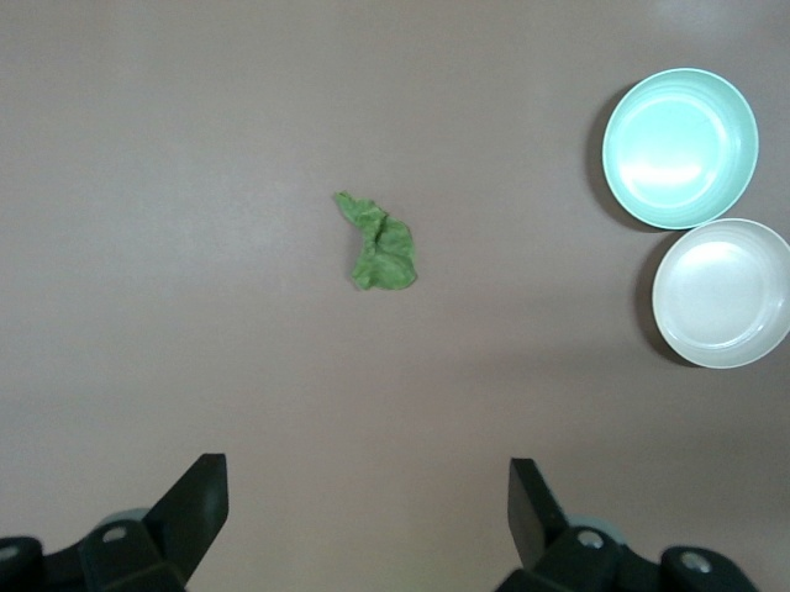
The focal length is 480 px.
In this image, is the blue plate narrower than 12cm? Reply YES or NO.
NO
